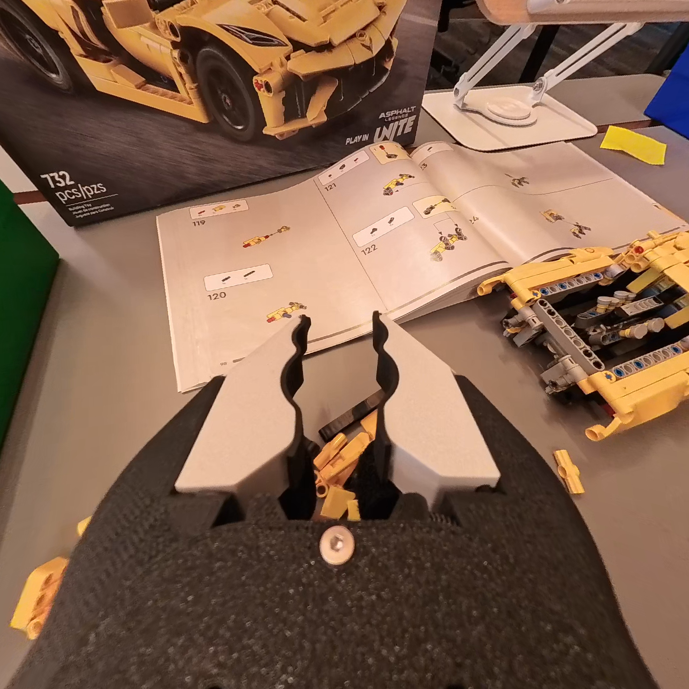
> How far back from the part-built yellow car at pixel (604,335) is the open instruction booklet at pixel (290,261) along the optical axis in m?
0.062 m
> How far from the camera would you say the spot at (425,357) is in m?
0.102 m
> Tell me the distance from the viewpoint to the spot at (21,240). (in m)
0.204 m
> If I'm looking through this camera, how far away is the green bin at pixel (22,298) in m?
0.198 m
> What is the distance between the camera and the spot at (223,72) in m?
0.231 m
